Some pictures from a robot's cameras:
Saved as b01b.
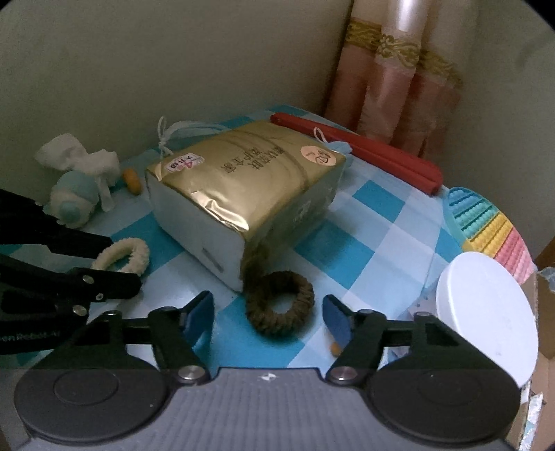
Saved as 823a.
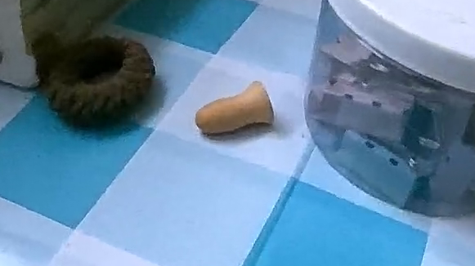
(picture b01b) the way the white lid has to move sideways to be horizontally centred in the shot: left.
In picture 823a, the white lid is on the right.
